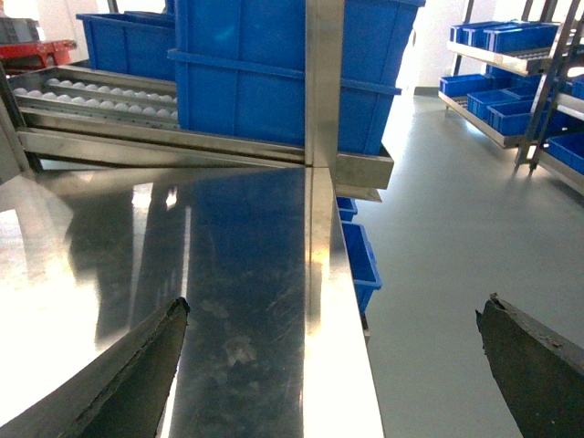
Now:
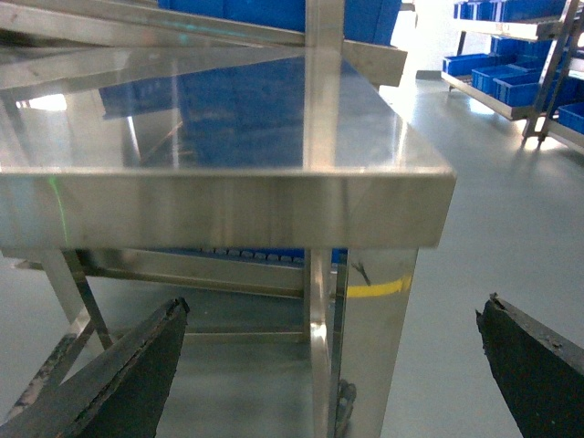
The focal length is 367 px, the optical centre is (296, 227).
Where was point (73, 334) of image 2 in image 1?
hidden
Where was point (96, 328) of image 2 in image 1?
hidden
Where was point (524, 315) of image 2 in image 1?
on the gripper
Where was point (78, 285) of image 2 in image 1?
hidden
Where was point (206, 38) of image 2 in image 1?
[220, 158]
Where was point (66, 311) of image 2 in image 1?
hidden
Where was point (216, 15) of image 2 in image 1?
[228, 132]
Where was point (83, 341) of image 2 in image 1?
hidden
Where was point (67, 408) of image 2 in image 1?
on the gripper
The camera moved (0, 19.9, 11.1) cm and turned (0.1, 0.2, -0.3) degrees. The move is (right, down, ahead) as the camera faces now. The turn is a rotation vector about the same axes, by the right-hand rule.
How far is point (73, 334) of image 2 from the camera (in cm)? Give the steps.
Same point in image 1: hidden, so can't triangulate
Estimated depth ≈ 86.0 cm
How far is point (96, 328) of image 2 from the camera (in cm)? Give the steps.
Same point in image 1: hidden, so can't triangulate
Estimated depth ≈ 92.0 cm
